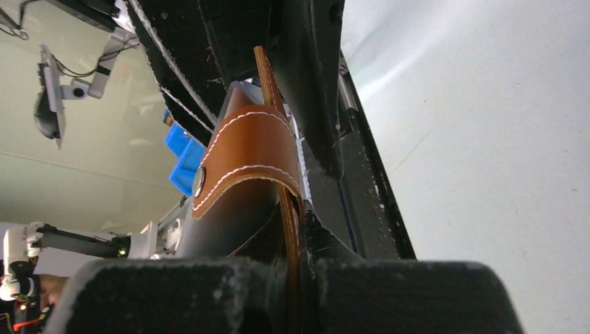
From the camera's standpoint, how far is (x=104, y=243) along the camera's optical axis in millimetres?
858

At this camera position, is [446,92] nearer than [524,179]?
No

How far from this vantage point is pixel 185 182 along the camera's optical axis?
0.726 metres

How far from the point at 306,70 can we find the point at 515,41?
315 millimetres

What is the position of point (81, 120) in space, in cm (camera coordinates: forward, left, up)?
(132.8, 96.7, 21.4)

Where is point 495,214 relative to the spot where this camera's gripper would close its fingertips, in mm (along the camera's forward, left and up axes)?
(146, -198, -29)

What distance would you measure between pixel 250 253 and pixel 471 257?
0.299m

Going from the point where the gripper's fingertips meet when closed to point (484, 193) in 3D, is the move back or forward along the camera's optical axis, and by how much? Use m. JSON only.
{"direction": "forward", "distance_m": 0.158}

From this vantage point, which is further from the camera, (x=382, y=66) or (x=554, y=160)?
(x=382, y=66)

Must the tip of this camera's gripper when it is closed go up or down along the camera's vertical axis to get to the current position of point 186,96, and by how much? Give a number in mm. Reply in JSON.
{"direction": "up", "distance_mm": 53}

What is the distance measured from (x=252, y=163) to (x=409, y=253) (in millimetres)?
325

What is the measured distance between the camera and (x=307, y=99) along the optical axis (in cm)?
14.2

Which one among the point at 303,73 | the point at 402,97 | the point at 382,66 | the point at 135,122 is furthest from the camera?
the point at 135,122

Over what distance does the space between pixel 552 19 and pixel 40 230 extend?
1.053 meters

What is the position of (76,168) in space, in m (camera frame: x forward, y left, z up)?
(1.463, 1.093, -0.002)

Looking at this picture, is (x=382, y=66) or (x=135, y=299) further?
(x=382, y=66)

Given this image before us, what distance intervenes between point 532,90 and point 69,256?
1026 millimetres

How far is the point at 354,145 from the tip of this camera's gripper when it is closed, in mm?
323

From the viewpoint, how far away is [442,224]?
0.332m

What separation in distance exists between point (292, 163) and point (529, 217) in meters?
0.289

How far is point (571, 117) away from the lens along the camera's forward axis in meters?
0.270

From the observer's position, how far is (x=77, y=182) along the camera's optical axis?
1.514 metres

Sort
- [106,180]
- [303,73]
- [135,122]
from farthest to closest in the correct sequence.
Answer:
1. [106,180]
2. [135,122]
3. [303,73]

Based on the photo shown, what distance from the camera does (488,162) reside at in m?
0.313

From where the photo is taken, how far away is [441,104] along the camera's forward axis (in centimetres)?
36.9

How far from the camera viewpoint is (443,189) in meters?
0.340

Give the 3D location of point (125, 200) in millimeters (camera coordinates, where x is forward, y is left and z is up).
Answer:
(1683, 973, -179)
